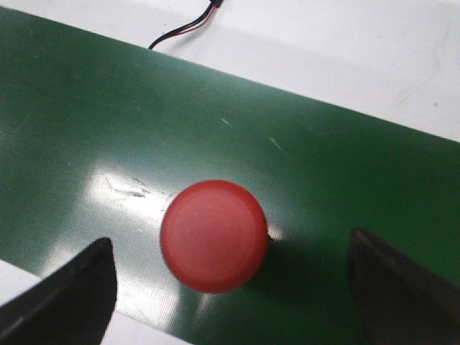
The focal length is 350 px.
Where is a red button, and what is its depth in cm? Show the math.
Pixel: (214, 233)
Endpoints: (214, 180), (214, 292)
Size in the image = 292 - 180 = 112 px
True size: about 3.5 cm
Depth = focal length * true size / size in the image = 350 * 3.5 / 112 = 10.9 cm
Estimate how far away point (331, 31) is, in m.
0.299
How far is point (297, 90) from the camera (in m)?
0.288
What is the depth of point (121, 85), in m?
0.223
